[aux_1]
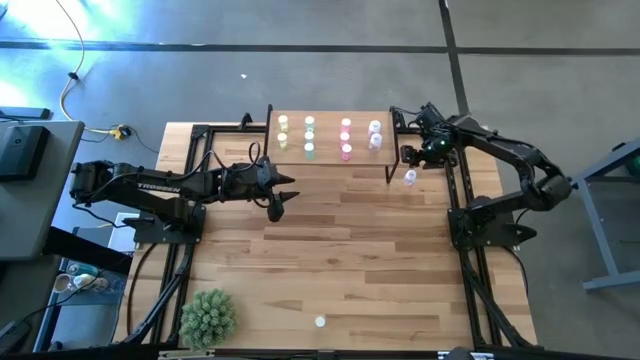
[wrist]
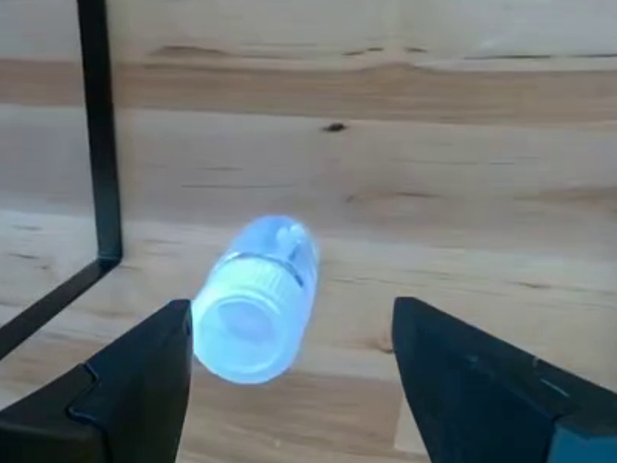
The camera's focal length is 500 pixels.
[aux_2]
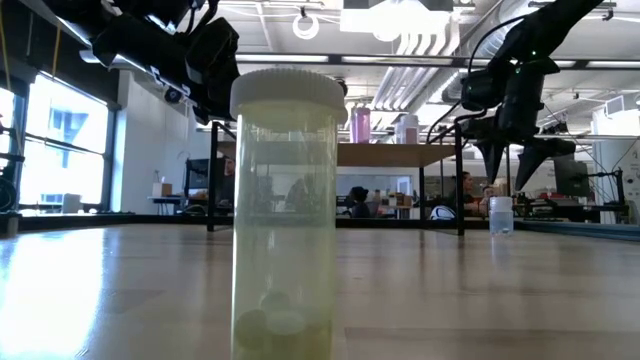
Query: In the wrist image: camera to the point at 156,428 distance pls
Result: about 7.5 cm
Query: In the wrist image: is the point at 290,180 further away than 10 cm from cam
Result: yes
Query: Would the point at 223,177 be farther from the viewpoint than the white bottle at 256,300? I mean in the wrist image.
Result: yes
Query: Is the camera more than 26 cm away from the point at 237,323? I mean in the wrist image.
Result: no
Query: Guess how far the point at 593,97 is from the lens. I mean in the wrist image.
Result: about 16.7 cm
